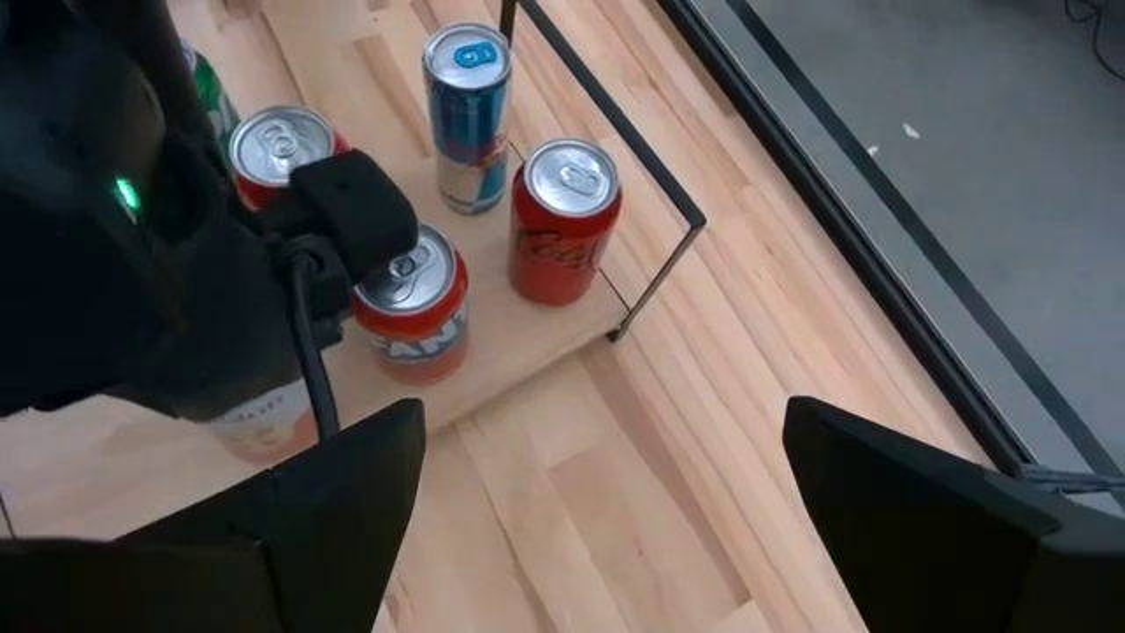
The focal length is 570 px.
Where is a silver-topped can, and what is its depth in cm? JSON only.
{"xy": [412, 296], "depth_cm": 29.0}
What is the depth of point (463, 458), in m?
0.422
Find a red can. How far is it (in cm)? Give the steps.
Pixel: (568, 183)
Opposite edges: (511, 218), (615, 225)
Size in the image = √((615 − 511)² + (225 − 218)²) = 104 px
True size ≈ 6.2 cm
Distance from the camera = focal length × true size ÷ size in the image = 570 × 6.2 ÷ 104 = 34.0 cm
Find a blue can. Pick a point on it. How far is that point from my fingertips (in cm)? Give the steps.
Where the fingertips would meet: pixel (614, 416), depth ≈ 10.9 cm
Blue can: pixel (466, 58), depth ≈ 33.6 cm
Forward = object depth − fingertip depth = 33.6 − 10.9 = 22.7 cm
Right of the fingertips ≈ -6.5 cm
Down from the fingertips ≈ -17.2 cm
Distance = √(forward² + right² + down²) = √(22.7² + (-6.5)² + (-17.2)²) = 29.2 cm
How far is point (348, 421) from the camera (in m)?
0.379
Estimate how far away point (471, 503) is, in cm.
41.1
